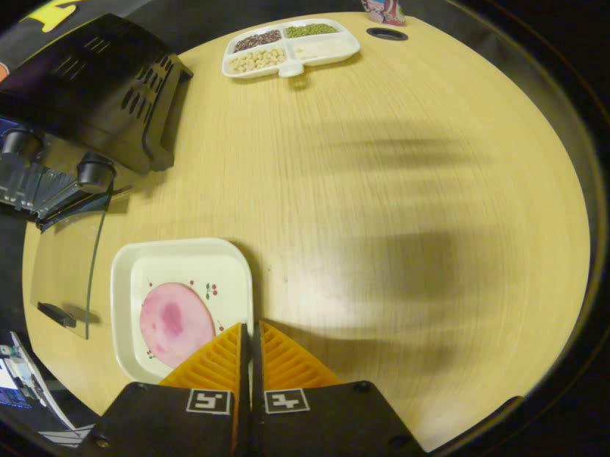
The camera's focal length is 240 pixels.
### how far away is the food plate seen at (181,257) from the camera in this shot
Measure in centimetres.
roughly 16.4 centimetres

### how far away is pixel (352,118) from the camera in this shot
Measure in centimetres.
roughly 16.3 centimetres

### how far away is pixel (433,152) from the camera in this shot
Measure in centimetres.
roughly 14.4 centimetres

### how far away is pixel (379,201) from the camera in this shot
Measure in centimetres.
roughly 14.6 centimetres

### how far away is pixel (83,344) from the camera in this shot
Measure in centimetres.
roughly 17.7 centimetres

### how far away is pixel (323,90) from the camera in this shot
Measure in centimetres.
roughly 17.4 centimetres

